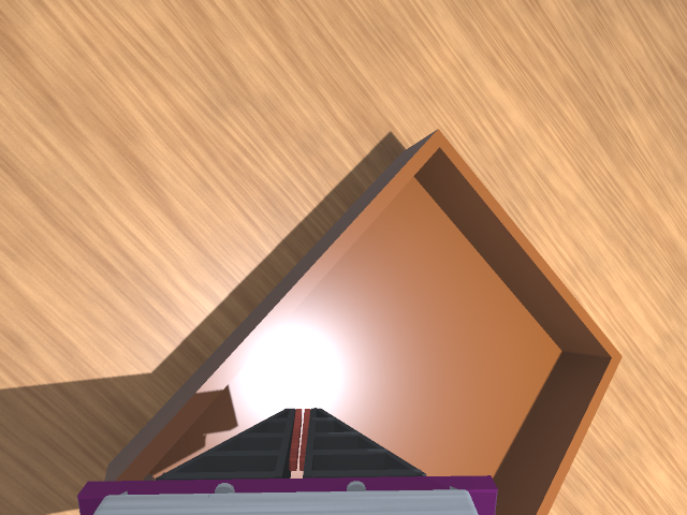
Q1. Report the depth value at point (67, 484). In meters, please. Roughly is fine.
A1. Roughly 0.19 meters.

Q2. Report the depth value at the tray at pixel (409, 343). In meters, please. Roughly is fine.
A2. Roughly 0.27 meters.

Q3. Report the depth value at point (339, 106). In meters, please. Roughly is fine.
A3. Roughly 0.27 meters.

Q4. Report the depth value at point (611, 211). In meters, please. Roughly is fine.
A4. Roughly 0.37 meters.

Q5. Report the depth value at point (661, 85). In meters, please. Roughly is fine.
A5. Roughly 0.43 meters.

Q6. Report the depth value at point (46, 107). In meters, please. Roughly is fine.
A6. Roughly 0.21 meters.

